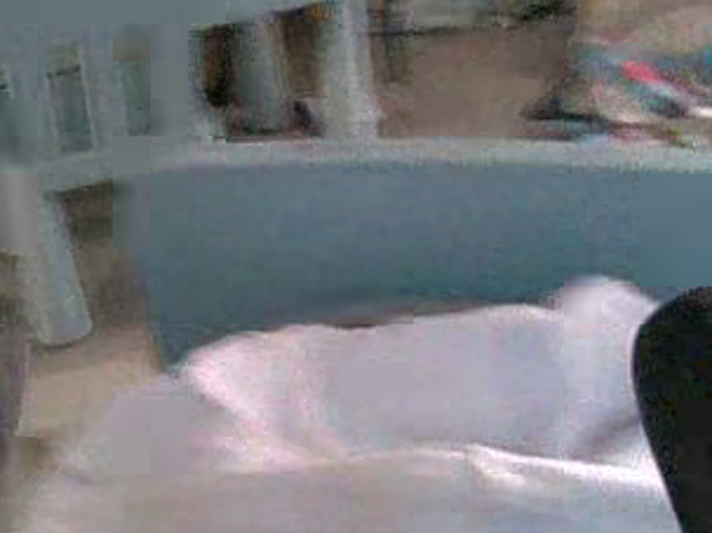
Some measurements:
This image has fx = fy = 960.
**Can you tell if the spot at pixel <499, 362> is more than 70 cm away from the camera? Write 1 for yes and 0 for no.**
0

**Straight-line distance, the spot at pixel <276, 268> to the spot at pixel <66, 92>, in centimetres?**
The vector from the spot at pixel <276, 268> to the spot at pixel <66, 92> has a length of 76.5 cm.

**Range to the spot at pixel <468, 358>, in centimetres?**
The range from the camera to the spot at pixel <468, 358> is 37.7 cm.

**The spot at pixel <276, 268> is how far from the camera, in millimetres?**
The distance from the camera to the spot at pixel <276, 268> is 483 mm.

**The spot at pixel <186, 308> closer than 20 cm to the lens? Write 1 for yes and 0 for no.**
0

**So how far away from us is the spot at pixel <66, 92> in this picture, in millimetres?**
From the viewpoint of this photo, the spot at pixel <66, 92> is 1148 mm away.

